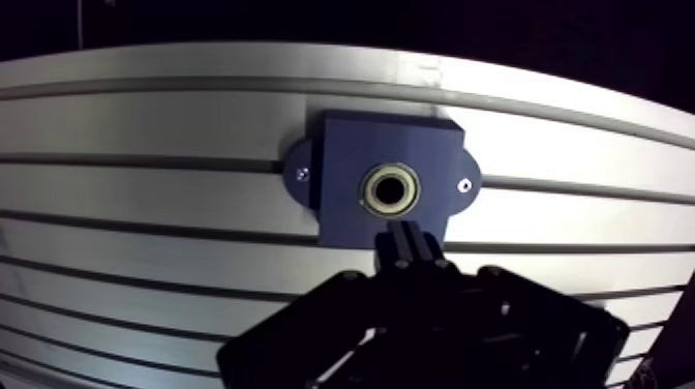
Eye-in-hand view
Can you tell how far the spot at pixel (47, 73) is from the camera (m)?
0.204m
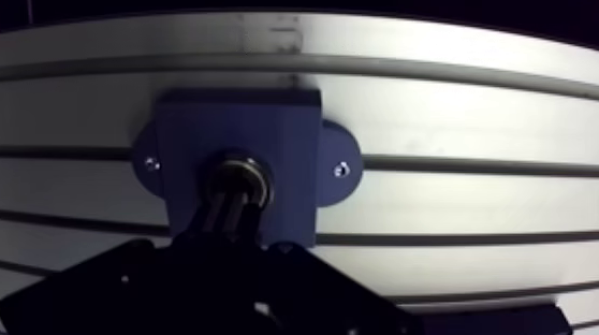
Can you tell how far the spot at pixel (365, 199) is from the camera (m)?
0.219m
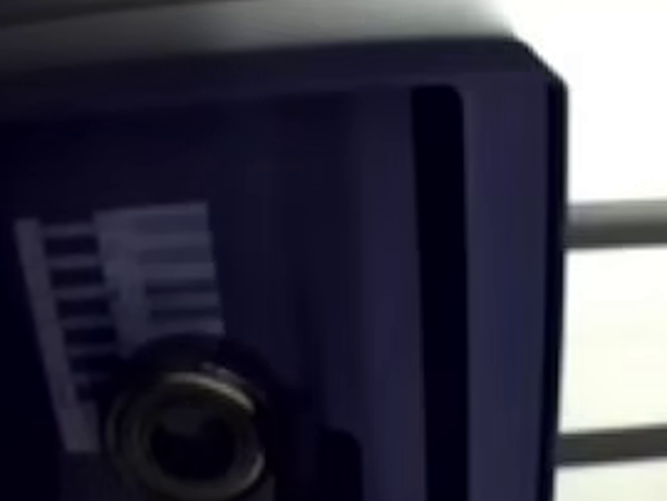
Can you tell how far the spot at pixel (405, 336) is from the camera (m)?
0.173m
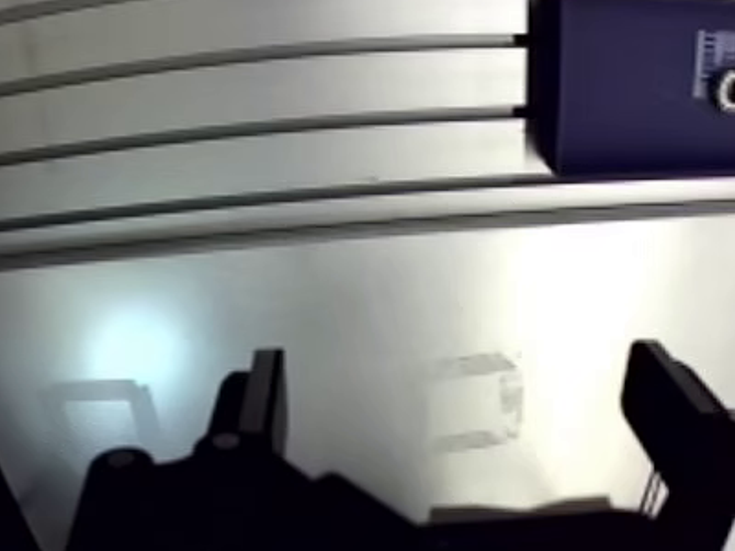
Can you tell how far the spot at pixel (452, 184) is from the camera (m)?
0.489m
